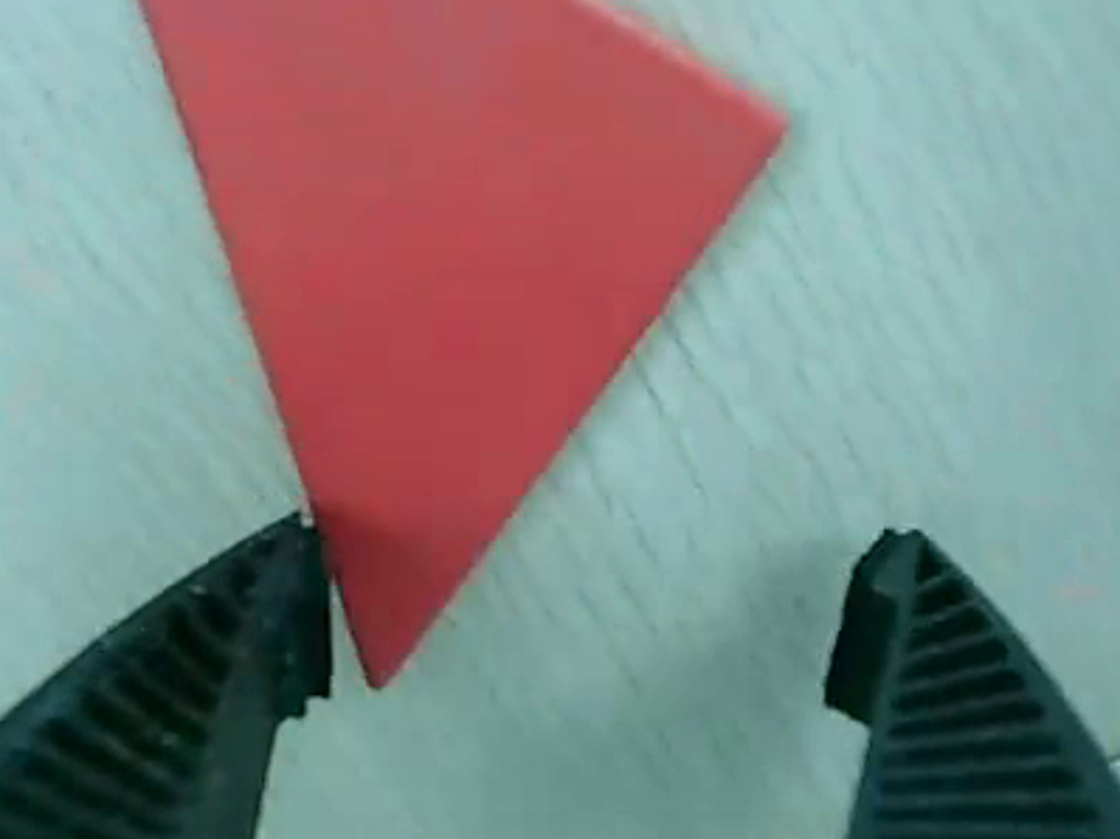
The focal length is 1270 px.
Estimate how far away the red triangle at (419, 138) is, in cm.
11.1
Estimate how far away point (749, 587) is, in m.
0.136
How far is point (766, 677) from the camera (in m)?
0.140
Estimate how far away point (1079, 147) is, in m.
0.117
